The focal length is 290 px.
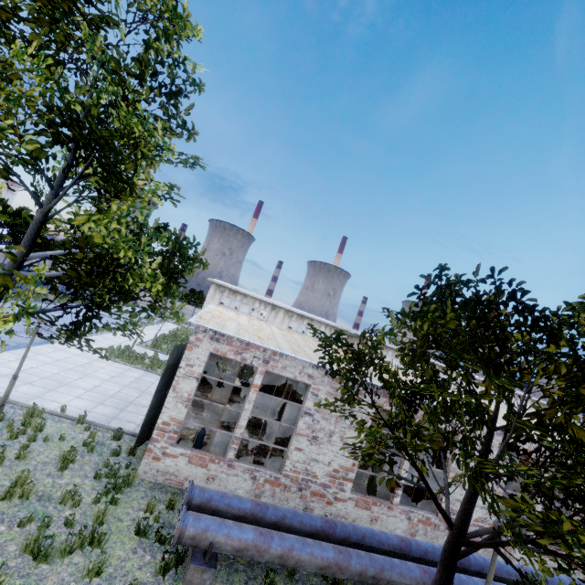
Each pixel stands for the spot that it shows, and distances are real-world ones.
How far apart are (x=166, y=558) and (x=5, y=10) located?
10.9 metres

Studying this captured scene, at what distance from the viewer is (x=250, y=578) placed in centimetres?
695

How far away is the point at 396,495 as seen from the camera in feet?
34.9

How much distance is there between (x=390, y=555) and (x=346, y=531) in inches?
56.8

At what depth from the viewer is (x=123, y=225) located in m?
6.69

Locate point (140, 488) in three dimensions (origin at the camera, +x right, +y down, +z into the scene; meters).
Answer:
(-4.48, 5.77, 8.61)

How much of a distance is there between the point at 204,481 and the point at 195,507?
7.93ft

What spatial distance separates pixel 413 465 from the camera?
19.7ft

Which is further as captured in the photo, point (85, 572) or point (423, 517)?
point (423, 517)

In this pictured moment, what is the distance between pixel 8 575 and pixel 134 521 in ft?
8.19

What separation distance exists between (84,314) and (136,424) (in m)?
8.72

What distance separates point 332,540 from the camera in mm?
7773

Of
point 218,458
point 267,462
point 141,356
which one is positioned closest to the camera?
point 218,458

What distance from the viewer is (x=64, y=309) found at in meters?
5.84

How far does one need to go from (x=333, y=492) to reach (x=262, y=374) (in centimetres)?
484

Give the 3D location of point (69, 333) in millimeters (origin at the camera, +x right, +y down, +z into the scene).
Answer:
(-4022, 735, 5285)

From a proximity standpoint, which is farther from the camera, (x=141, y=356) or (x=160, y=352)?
(x=160, y=352)

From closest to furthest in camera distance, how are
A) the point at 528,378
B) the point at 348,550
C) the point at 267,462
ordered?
1. the point at 528,378
2. the point at 348,550
3. the point at 267,462

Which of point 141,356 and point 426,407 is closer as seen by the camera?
point 426,407

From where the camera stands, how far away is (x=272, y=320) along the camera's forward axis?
32500mm

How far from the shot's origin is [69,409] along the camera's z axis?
455 inches

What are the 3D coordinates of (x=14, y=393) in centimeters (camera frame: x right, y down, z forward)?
(-1076, 390, 1130)

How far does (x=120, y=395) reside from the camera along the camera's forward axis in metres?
14.5
